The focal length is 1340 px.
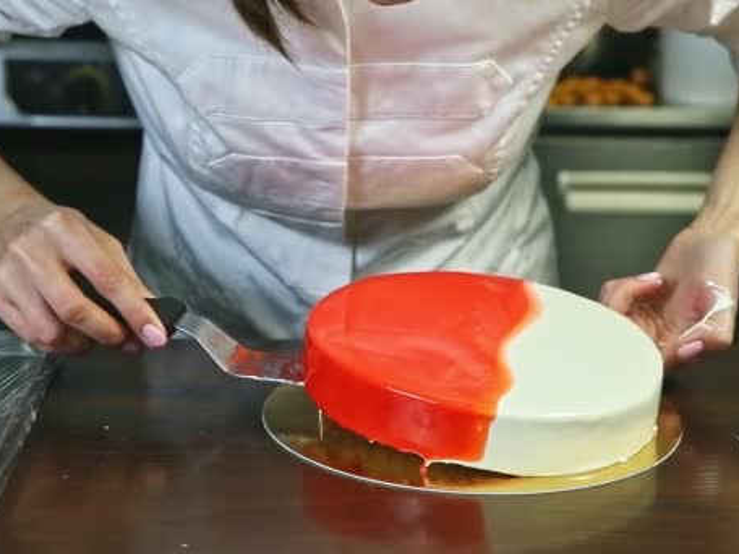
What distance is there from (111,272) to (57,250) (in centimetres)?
4

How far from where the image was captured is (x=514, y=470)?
2.21 ft

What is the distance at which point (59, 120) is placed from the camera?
59.4 inches

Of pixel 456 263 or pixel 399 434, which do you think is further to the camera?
pixel 456 263

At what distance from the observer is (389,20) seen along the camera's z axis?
84cm

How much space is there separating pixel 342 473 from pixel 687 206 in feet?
3.15

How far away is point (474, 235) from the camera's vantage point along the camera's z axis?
1.01 metres

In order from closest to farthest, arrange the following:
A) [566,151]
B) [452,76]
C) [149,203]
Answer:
[452,76] → [149,203] → [566,151]

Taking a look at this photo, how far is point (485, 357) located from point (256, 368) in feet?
0.48

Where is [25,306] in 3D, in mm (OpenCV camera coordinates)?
(-199, 17, 783)

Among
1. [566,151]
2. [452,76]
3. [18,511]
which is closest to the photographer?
[18,511]

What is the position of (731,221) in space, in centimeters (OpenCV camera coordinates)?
(24, -4, 90)

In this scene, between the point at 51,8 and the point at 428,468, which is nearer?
the point at 428,468

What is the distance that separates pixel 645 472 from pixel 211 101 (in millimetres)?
373

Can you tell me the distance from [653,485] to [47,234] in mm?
372

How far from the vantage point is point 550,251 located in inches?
43.9

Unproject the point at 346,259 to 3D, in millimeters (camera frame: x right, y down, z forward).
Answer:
(-17, -12, 969)

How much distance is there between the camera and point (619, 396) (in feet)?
2.25

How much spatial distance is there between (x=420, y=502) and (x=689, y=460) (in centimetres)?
16

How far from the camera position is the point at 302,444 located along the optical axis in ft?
2.33

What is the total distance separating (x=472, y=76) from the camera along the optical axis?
2.85 ft

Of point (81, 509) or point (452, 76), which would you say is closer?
point (81, 509)

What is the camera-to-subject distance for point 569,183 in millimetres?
1534
